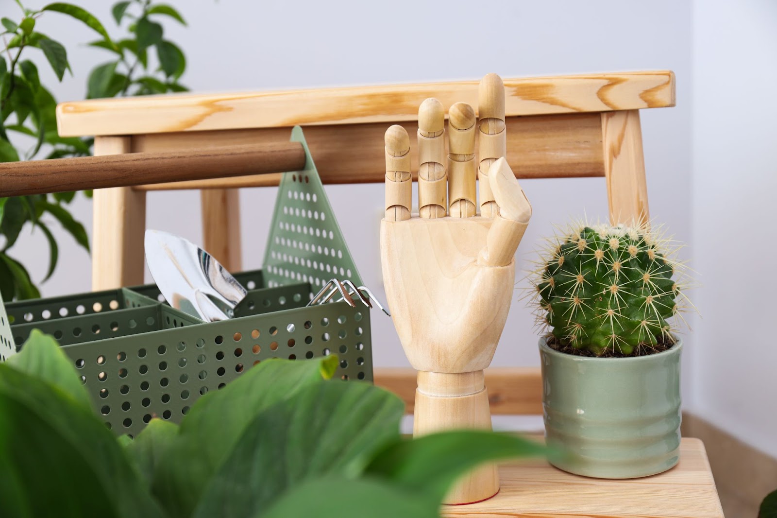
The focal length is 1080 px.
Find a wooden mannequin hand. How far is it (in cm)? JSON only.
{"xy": [455, 245], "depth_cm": 74.6}
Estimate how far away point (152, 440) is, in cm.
44.8
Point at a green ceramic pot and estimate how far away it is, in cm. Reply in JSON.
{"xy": [612, 413], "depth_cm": 75.5}
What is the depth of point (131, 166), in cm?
79.5
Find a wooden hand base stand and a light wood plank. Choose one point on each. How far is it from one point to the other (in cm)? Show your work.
Wooden hand base stand: at (454, 414), depth: about 73.8 cm
Light wood plank: at (360, 103), depth: about 89.6 cm
Difference across the image: about 24.5 cm
Depth difference = 89.6 - 73.8 = 15.8 cm
Straight-line distance = sqrt(difference across the image^2 + depth difference^2) = sqrt(24.5^2 + 15.8^2) = 29.2 cm
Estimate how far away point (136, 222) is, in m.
0.98
